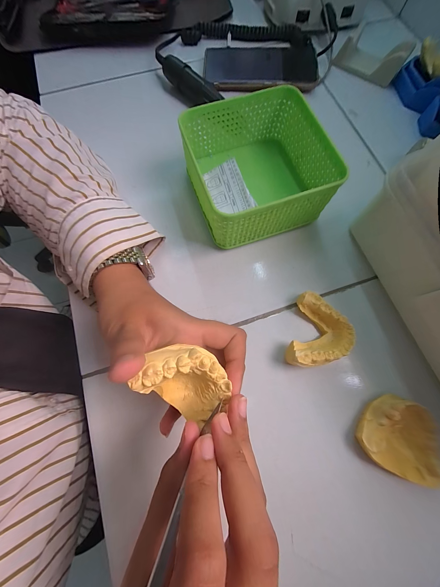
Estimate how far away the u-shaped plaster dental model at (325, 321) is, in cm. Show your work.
Edge pixels: (313, 292), (313, 366)
Real size ~ 7.1 cm
Size in the image = 366 - 292 = 74 px
Focal length ~ 210 px
Depth = focal length * real size / size in the image = 210 * 7.1 / 74 = 20.1 cm
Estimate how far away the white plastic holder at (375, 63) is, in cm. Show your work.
Edge pixels: (345, 40), (402, 66)
Real size ~ 9.0 cm
Size in the image = sqrt((402 - 345)**2 + (66 - 40)**2) = 63 px
Depth = focal length * real size / size in the image = 210 * 9.0 / 63 = 30.0 cm
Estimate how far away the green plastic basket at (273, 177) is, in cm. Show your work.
Edge pixels: (195, 194), (336, 149)
Real size ~ 15.9 cm
Size in the image = sqrt((336 - 195)**2 + (194 - 149)**2) = 148 px
Depth = focal length * real size / size in the image = 210 * 15.9 / 148 = 22.6 cm
